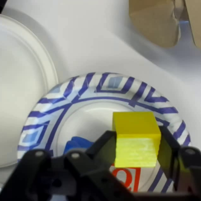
**Question:** Edge to edge, how wide is the yellow cube at (137, 139)? Roughly is fine.
**Answer:** approx. 0.03m

**Question:** Need depth of the plate at (34, 125) from the camera. Roughly is fine.
**Answer:** approx. 0.20m

